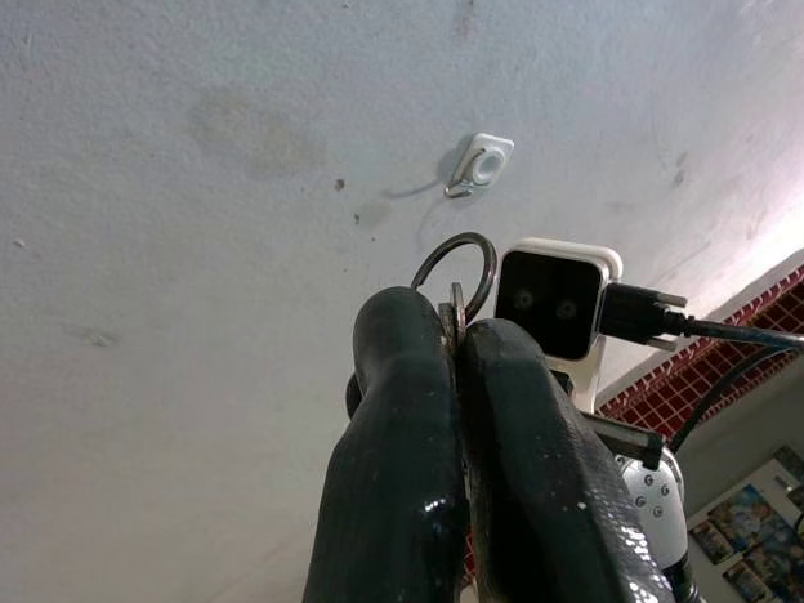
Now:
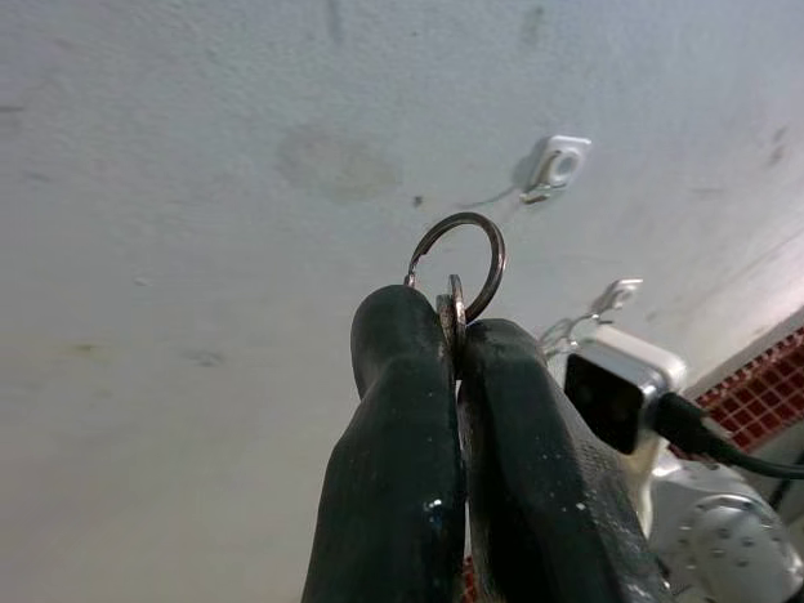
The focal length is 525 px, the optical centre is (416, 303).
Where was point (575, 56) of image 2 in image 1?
[503, 55]
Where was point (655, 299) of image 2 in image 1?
hidden
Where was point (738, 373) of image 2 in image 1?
[639, 383]
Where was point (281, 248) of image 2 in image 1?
[190, 220]
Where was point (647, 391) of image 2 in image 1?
moved
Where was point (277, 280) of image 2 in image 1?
[184, 256]
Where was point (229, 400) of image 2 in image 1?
[124, 387]
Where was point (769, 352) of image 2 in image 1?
[666, 365]
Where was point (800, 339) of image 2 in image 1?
[691, 355]
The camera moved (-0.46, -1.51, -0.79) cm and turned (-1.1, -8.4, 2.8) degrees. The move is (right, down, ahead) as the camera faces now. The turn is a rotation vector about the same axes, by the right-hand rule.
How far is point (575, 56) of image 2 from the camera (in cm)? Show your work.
In image 1: (503, 55)
Lens distortion: small
Corrected for the turn = (503, 55) rotated by (1.1, 8.4, -2.8) degrees = (573, 28)
Parallax in y = 28 - 56 = -28 px
Pixels from centre = 28 - 303 = -275 px
Depth = (focal length · move down - pixels from centre · move ahead) / parallax = (525 · (-1.51) - (-275) · (-0.79)) / (-28) = (-792.75 - 217.25) / (-28) = -1010 / (-28) = 36.1 cm
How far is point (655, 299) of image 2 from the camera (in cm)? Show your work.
In image 1: hidden, so can't triangulate
Depth by eye ≈ 69.1 cm
